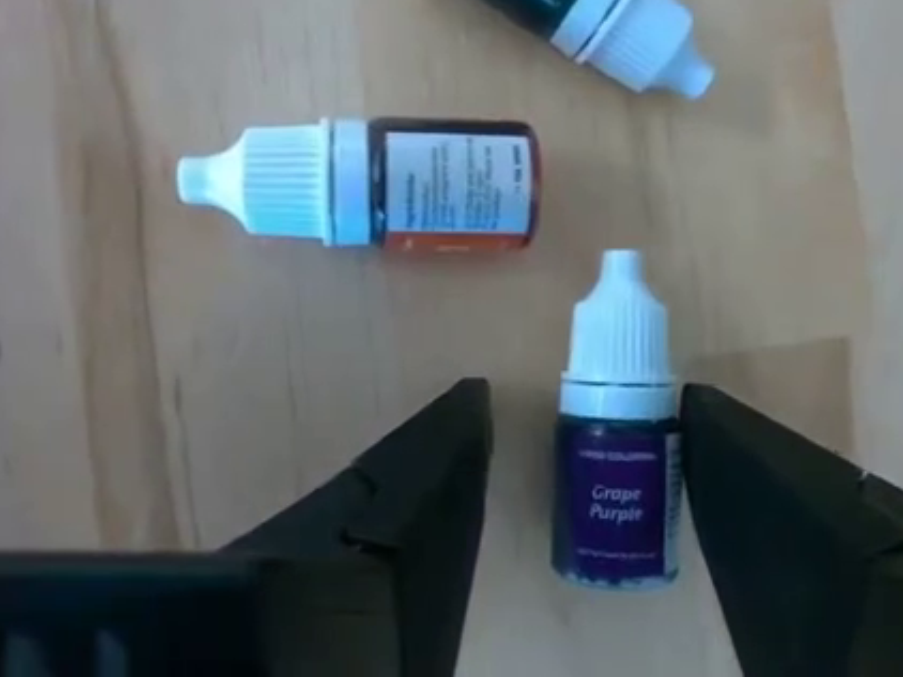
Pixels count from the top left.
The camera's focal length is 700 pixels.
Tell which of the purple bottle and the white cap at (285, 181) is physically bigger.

purple bottle

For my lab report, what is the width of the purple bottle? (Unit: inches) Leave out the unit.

0.6

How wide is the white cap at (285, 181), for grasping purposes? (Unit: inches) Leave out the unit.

0.5

